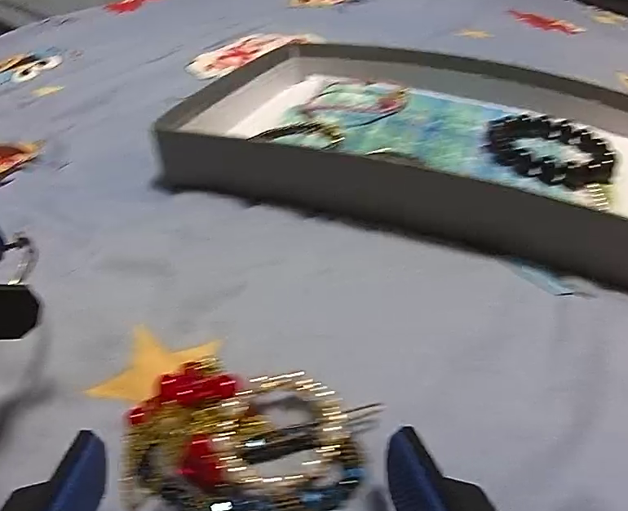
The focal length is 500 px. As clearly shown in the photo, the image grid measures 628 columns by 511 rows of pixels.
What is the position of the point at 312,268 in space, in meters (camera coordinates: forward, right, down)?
(0.209, 0.000, 0.006)

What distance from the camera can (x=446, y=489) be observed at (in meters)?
0.09

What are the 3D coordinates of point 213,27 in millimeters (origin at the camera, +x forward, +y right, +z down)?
(577, -116, -289)

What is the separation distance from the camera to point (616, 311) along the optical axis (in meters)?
0.18

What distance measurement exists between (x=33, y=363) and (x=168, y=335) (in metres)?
0.06

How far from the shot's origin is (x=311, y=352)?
0.566 ft

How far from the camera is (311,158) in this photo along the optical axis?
0.758 feet

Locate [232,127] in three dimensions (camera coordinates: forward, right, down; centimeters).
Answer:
(33.7, -5.4, -8.9)

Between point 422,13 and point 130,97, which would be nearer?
point 130,97

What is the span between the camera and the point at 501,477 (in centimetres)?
12.6

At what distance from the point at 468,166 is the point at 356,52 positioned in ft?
0.51

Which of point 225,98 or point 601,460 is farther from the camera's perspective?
point 225,98

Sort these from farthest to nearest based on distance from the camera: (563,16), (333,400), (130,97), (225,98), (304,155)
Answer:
(563,16) > (130,97) > (225,98) > (304,155) > (333,400)

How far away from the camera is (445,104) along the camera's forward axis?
1.176ft

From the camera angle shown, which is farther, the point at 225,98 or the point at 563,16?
the point at 563,16

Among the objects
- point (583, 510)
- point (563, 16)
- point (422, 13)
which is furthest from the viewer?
point (563, 16)

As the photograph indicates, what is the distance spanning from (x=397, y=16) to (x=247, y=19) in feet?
0.64

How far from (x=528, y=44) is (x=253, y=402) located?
0.57 m

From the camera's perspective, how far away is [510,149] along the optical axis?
0.29 metres

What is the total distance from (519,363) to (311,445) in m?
0.08

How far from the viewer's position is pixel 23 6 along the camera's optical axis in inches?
26.49

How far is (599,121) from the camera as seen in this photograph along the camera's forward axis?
32.3 centimetres

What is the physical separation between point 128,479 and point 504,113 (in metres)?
0.34
